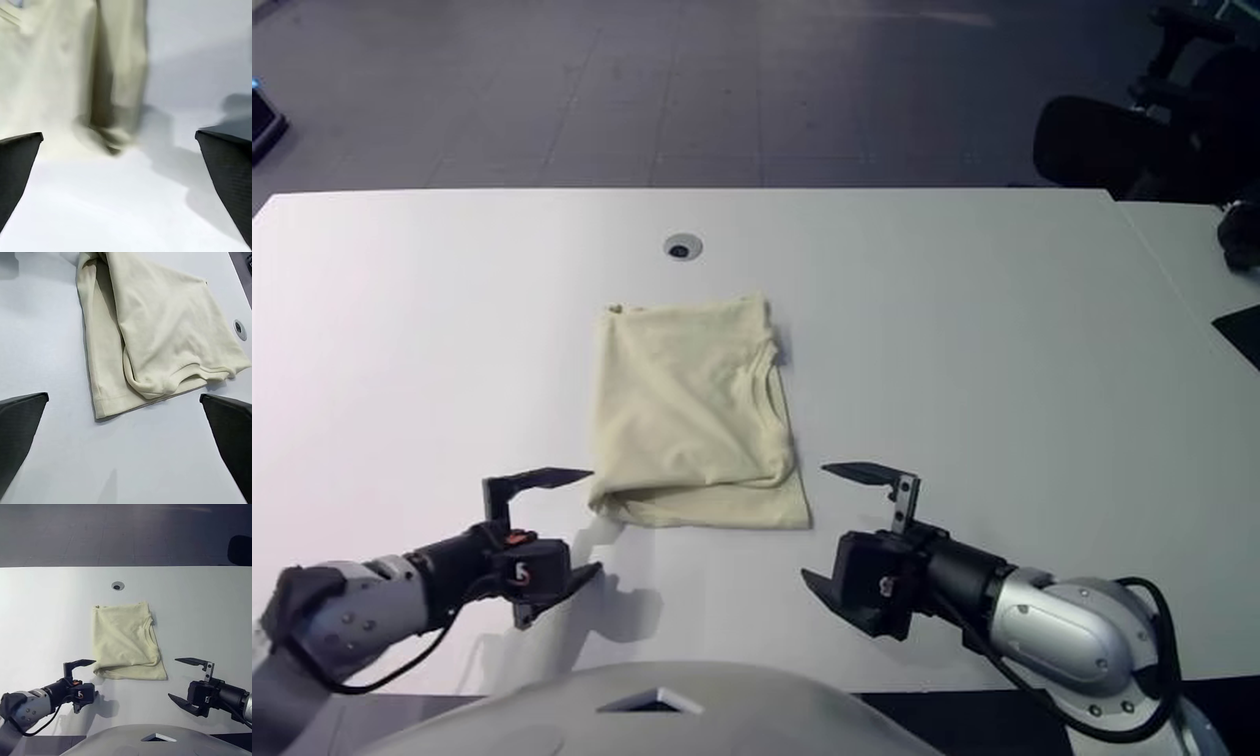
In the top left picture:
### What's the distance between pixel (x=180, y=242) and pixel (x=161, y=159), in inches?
roughly 2.3 in

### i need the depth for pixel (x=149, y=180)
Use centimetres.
roughly 12.3 cm

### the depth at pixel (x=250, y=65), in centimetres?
roughly 9.1 cm

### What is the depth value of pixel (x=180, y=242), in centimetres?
roughly 10.5 cm

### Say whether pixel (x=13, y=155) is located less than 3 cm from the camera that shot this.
no

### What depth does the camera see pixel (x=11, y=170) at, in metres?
roughly 0.073 m

